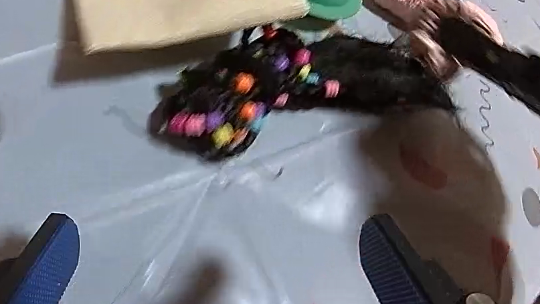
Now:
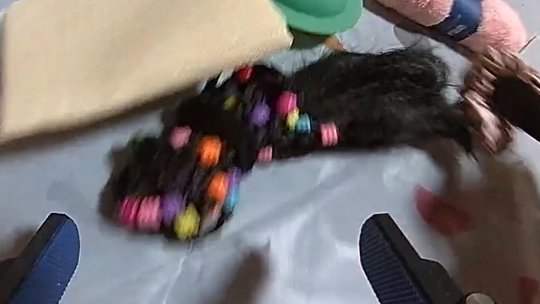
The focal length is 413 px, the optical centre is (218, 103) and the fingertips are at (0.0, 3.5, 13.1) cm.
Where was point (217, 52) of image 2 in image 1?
[256, 9]
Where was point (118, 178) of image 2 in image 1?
[167, 103]
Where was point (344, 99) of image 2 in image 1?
[346, 67]
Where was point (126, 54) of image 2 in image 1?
[184, 6]
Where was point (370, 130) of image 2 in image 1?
[366, 89]
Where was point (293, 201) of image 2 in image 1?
[302, 140]
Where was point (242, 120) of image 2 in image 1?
[268, 65]
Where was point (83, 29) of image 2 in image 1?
out of view
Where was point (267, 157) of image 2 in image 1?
[283, 102]
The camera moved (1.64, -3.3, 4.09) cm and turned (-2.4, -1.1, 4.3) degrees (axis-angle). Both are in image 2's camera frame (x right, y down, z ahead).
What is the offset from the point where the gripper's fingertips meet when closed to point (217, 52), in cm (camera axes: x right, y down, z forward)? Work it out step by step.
Match in image 1: (256, 9)
Lens distortion: small
With the camera's turn undone = (256, 9) rotated by (2.4, 1.1, -4.3) degrees = (257, -12)
Disparity in y = -12 − 52 = -64 px
Pixels from centre = -12 − 103 = -115 px
Depth = (focal length × move down − pixels from centre × move ahead) / disparity = (413 × (-3.3) − (-115) × 4.09) / (-64) = (-1362.9 − (-470.35)) / (-64) = -892.55 / (-64) = 13.9 cm
Right of the camera = (x − centre x) × depth / focal length = (217 − 218) × 13.9 / 413 = 0.0 cm
Down from the camera = (y − centre y) × depth / focal length = (52 − 103) × 13.9 / 413 = -1.7 cm
From the fingertips = (right, down, depth) − fingertips = (0.0, -1.7, 13.9) − (0.0, 3.5, 13.1) = (0.0, -5.2, 0.8) cm
Would the fingertips close on that exact spot? no
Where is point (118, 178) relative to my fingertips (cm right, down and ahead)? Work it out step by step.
Match in image 1: (167, 103)
Lens distortion: small
With the camera's turn undone = (167, 103) rotated by (2.4, 1.1, -4.3) degrees = (174, 89)
Disparity in y = 89 − 178 = -89 px
Pixels from centre = 89 − 103 = -14 px
Depth = (focal length × move down − pixels from centre × move ahead) / disparity = (413 × (-3.3) − (-14) × 4.09) / (-89) = (-1362.9 − (-57.26)) / (-89) = -1305.64 / (-89) = 14.7 cm
Right of the camera ≈ -3.7 cm
Down from the camera ≈ 2.7 cm
From the fingertips = (right, down, depth) − fingertips = (-3.7, 2.7, 14.7) − (0.0, 3.5, 13.1) = (-3.7, -0.8, 1.6) cm
Would the fingertips close on that exact spot? no
